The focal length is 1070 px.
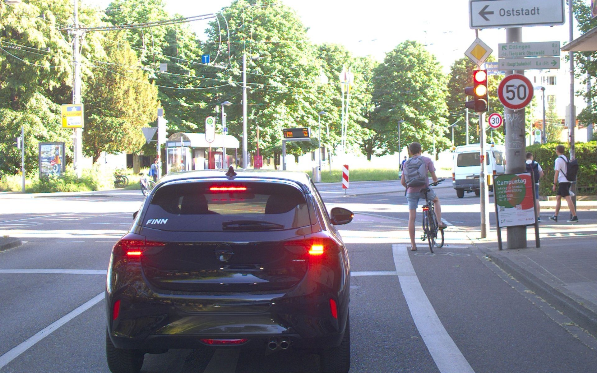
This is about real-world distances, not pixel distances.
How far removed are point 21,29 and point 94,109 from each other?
11816 millimetres

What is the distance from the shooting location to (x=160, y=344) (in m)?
6.95

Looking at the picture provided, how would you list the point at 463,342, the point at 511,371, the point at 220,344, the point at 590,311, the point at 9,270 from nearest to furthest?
the point at 220,344
the point at 511,371
the point at 463,342
the point at 590,311
the point at 9,270

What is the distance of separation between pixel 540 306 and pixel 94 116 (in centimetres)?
4576

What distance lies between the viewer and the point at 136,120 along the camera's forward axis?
63011mm

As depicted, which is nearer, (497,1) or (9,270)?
(9,270)

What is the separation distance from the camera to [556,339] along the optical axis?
9183mm

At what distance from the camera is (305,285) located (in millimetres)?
6987

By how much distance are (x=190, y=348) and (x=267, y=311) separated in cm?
55

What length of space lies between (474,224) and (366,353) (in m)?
16.8

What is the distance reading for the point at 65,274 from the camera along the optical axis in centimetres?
1408

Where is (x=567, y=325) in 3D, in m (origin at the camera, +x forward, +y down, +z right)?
(9.97, 1.32, 2.54)

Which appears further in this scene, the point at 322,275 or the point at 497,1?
the point at 497,1

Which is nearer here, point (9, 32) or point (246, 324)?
point (246, 324)

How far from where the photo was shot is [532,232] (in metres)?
22.3

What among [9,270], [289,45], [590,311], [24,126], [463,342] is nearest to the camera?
[463,342]

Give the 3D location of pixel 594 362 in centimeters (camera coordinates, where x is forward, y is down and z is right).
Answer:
(816, 137, 228)

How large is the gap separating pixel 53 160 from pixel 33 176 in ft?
13.0

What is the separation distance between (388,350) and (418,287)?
169 inches

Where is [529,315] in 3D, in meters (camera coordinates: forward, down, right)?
(10.44, 1.30, 2.29)

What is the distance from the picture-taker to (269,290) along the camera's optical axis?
22.8 ft

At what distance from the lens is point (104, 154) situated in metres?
64.5

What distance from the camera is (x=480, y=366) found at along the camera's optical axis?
26.3 feet
